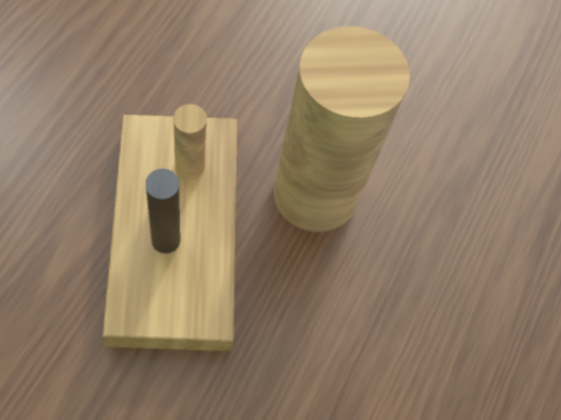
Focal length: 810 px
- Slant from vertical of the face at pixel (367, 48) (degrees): 90
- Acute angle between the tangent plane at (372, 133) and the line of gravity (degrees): 0
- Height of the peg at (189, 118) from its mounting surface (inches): 1.4
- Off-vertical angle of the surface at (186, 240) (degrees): 90
